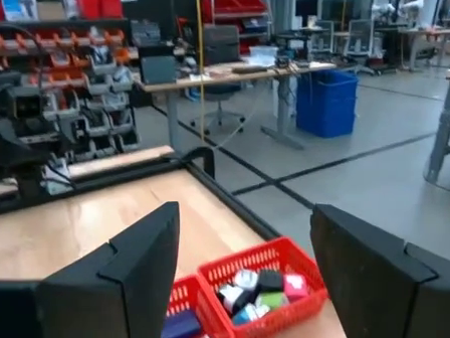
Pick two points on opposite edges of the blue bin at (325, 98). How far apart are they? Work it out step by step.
Actual size ≈ 55.6 cm
Edge pixels: (296, 104), (355, 104)
Size in pixels = 355 − 296 = 59 px
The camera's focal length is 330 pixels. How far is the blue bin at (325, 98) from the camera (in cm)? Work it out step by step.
Depth = focal length × actual size ÷ size in pixels = 330 × 55.6 ÷ 59 = 311.0 cm
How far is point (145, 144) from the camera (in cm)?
302.8
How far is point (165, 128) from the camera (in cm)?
343.1
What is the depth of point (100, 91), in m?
2.167
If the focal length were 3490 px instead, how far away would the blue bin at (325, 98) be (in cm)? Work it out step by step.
Depth = focal length × actual size ÷ size in pixels = 3490 × 55.6 ÷ 59 = 3288.9 cm
